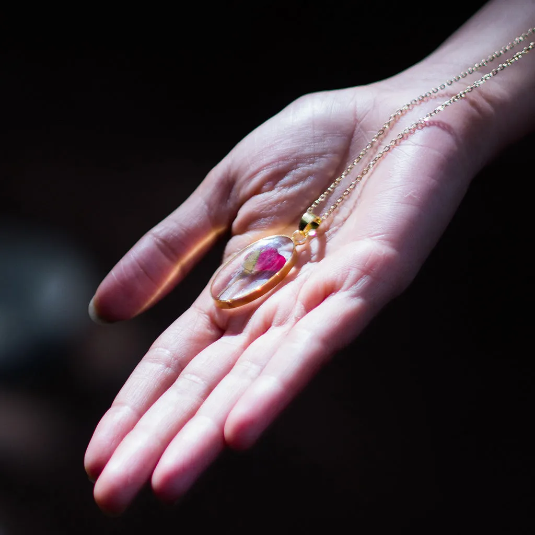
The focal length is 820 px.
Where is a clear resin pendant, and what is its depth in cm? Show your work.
Pixel: (253, 270)
Opposite edges: (214, 299), (292, 242)
Apparent size = √((292 - 214)² + (299 - 242)²) = 97 px
Physical size ≈ 2.9 cm
Depth = focal length · physical size / apparent size = 820 · 2.9 / 97 = 24.5 cm
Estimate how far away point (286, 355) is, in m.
0.198
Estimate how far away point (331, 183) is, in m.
0.261
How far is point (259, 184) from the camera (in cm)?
25.6
